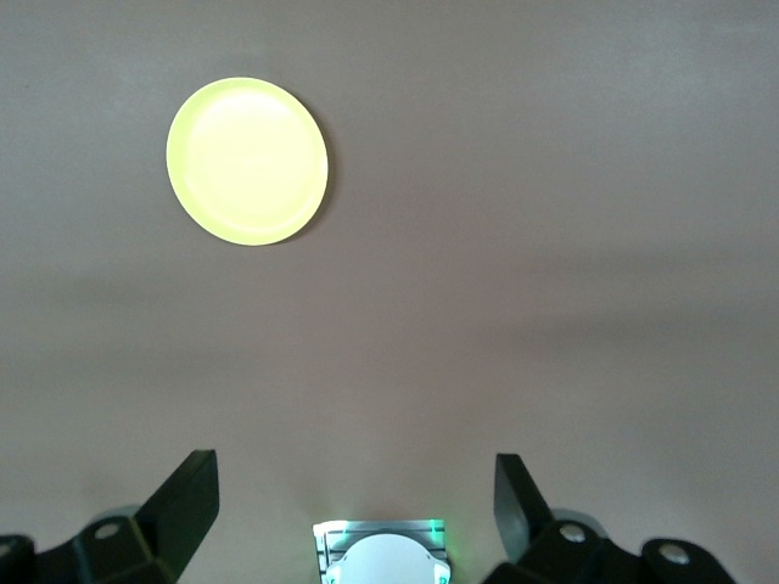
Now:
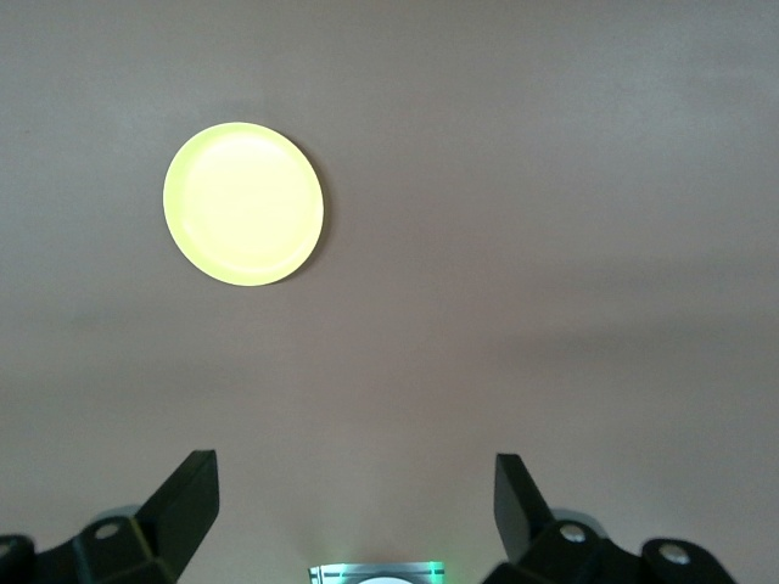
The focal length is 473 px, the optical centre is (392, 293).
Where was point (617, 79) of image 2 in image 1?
[628, 34]
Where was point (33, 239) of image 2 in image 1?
[36, 197]
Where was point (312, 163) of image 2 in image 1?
[316, 120]
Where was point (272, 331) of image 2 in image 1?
[276, 291]
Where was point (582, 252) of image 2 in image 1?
[587, 213]
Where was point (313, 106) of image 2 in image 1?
[317, 61]
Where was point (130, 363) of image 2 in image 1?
[136, 322]
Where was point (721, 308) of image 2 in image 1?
[724, 271]
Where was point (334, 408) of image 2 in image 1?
[337, 368]
